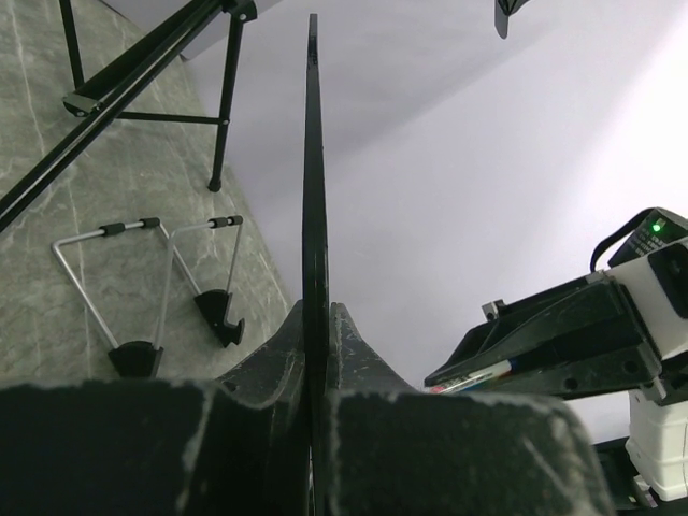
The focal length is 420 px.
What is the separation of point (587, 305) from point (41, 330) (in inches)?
14.65

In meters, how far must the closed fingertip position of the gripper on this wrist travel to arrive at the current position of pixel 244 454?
0.100

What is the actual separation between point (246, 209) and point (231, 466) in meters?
0.732

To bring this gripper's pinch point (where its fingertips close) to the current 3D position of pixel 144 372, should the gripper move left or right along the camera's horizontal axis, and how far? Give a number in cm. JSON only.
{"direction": "left", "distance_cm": 16.1}

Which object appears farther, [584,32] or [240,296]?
[584,32]

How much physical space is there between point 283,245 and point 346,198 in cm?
14.9

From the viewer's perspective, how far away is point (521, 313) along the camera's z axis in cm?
28.2

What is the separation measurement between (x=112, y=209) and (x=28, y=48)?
17.7 cm

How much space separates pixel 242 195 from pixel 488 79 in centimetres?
46.7

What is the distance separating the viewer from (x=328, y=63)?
2.453 feet

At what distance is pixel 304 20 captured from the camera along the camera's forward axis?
748 mm

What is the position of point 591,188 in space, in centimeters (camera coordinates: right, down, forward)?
(41.1, -11.9, 68.8)

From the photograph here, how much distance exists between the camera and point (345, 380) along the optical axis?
0.080 m

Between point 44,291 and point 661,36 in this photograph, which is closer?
point 44,291

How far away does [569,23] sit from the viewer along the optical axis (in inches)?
26.43

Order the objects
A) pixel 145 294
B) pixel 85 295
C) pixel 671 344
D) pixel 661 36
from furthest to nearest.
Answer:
pixel 661 36 → pixel 145 294 → pixel 85 295 → pixel 671 344

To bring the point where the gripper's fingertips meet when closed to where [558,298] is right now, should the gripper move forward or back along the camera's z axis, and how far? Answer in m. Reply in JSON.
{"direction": "forward", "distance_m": 0.116}

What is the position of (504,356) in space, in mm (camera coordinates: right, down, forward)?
(99, 59, 257)

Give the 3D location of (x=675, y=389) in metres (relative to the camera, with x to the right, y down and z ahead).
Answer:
(0.260, 0.101, 0.325)

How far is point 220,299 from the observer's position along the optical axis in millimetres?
495

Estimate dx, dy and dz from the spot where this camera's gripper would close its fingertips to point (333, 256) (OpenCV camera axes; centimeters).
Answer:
(-1.0, -2.6, 63.0)

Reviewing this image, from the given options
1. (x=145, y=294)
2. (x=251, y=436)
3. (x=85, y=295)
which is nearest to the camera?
(x=251, y=436)

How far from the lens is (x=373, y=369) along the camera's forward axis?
87 millimetres

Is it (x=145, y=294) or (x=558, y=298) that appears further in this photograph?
(x=145, y=294)

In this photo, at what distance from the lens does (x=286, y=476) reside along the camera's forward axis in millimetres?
65

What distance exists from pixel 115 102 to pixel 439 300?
0.593m

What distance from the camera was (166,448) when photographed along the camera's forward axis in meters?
0.032
